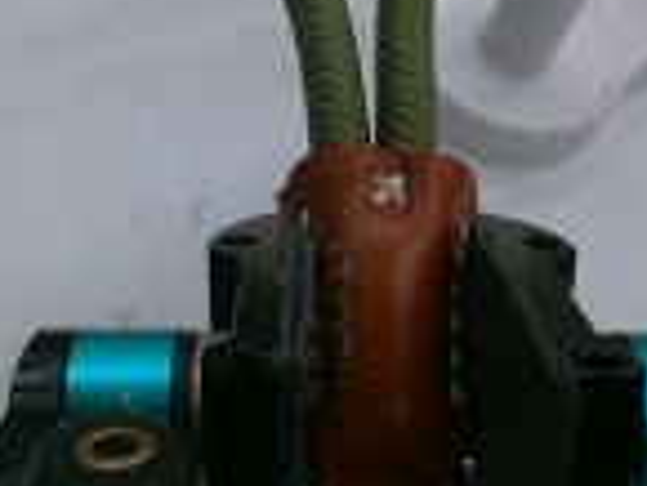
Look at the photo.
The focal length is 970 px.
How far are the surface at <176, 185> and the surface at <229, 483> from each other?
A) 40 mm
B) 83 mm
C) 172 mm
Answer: C
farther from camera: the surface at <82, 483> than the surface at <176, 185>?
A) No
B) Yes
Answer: A
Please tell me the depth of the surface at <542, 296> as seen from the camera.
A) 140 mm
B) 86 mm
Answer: B
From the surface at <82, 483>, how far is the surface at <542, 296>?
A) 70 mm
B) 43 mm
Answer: B
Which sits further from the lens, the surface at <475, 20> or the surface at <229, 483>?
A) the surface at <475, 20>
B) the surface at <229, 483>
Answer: A
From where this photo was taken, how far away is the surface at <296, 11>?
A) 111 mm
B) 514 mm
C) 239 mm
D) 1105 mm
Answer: A
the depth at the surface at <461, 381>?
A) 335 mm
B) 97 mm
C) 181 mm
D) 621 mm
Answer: B
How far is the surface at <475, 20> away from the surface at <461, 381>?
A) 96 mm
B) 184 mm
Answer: B
